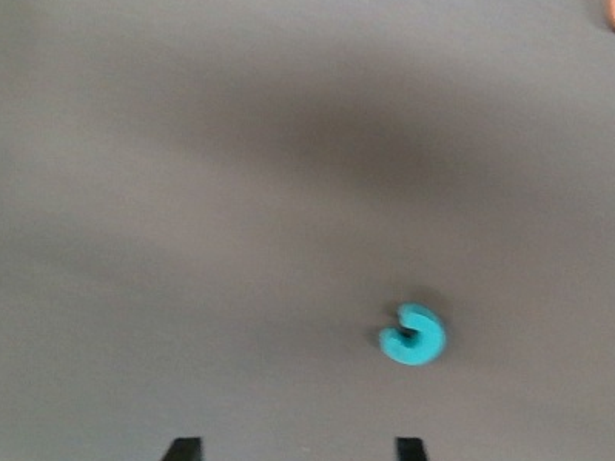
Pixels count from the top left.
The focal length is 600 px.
| the spot at pixel column 412, row 404 distance to camera | 10.2 in. |
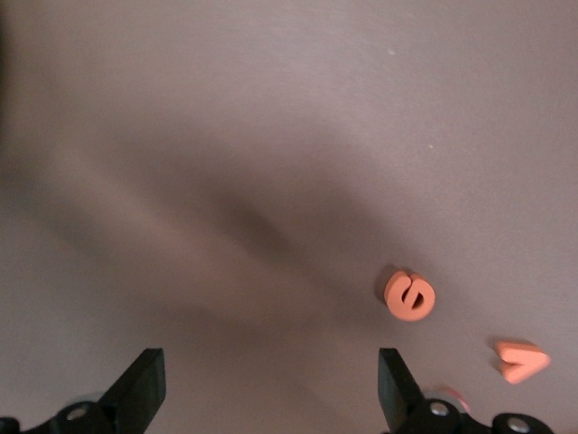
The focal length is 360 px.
| the spot at pixel column 363, row 421 distance to camera | 8.7 in. |
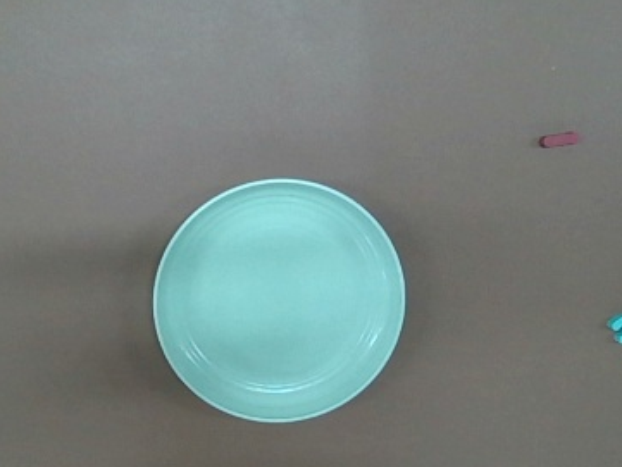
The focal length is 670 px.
| the spot at pixel column 176, row 126 distance to camera | 20.0 in. |
